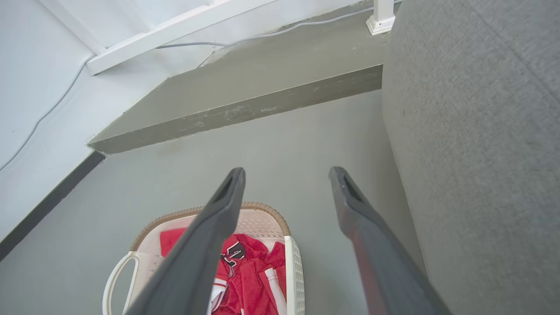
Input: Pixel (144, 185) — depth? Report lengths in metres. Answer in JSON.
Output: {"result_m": 0.644}
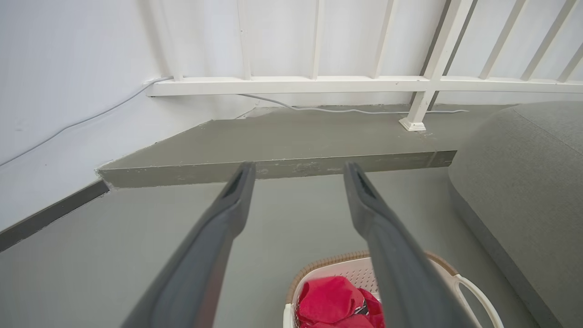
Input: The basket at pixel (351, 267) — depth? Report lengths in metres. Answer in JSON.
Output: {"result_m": 0.386}
